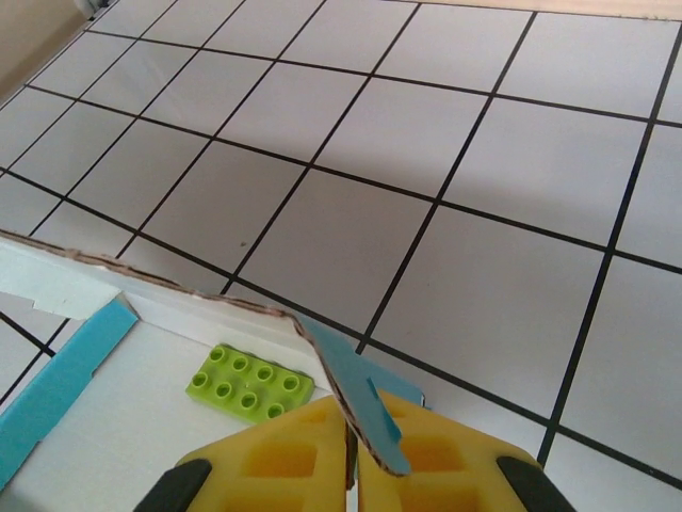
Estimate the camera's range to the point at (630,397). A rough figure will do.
The camera is separated from the point at (630,397) by 19 centimetres.
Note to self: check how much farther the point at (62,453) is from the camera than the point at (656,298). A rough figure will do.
With the point at (656,298) set to zero depth, the point at (62,453) sits at 3 centimetres.
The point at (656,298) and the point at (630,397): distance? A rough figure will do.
The direct distance between the point at (656,298) and the point at (630,397) works out to 5 centimetres.
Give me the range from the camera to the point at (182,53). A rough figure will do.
Seen from the camera, the point at (182,53) lies at a depth of 43 centimetres.
